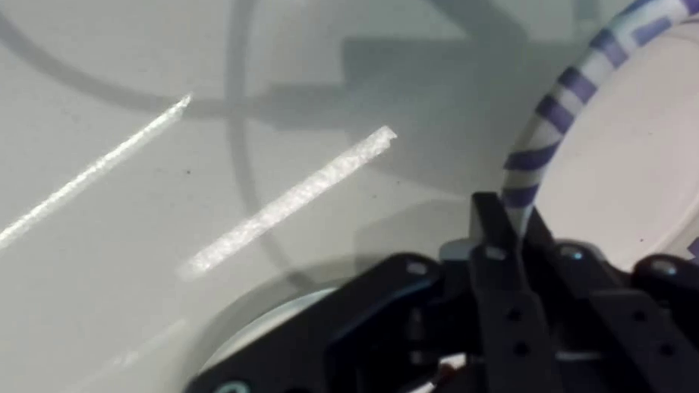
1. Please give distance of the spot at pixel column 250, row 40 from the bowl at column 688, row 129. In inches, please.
6.4
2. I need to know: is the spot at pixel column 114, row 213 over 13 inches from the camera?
nope
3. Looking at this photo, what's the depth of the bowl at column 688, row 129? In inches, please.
7.8
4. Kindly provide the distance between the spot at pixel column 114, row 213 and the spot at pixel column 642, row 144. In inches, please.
7.7
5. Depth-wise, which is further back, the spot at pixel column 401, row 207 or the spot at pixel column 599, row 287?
spot at pixel column 401, row 207
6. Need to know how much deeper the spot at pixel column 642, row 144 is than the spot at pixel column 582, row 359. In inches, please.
4.5
